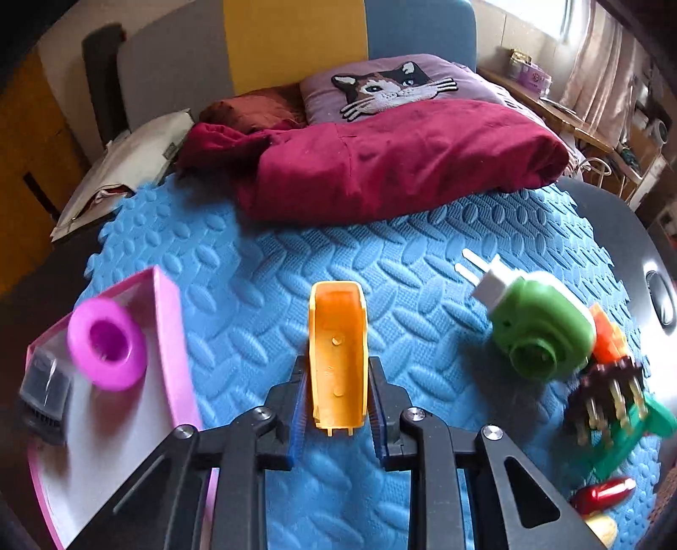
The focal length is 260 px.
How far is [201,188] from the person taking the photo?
209 mm

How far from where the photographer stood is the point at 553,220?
189 millimetres

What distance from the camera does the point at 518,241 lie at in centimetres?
17.2

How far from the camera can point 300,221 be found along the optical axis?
0.175 m

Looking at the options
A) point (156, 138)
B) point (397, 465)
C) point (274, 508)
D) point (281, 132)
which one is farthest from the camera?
point (156, 138)

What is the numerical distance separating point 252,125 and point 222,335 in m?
0.328

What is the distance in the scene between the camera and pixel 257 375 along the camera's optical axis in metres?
0.129

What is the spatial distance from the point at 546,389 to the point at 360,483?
0.414 ft

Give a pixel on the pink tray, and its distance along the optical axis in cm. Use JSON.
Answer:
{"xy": [169, 321], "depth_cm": 12.0}

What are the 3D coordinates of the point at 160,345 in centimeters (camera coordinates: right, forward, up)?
(-8.4, 10.2, -2.4)

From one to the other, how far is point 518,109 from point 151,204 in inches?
25.41

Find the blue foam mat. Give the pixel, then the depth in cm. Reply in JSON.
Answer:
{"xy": [380, 262], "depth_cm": 16.1}

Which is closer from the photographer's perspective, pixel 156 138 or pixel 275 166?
pixel 275 166

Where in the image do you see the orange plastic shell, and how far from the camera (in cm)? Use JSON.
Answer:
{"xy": [337, 350], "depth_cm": 11.0}

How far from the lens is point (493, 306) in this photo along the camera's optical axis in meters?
0.114

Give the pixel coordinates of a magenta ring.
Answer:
(105, 344)

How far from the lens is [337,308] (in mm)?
118

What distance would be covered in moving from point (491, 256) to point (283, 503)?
20.3cm

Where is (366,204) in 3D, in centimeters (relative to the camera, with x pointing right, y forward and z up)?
(2.0, 16.5, 6.0)

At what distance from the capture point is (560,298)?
0.293ft

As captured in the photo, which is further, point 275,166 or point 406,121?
point 406,121
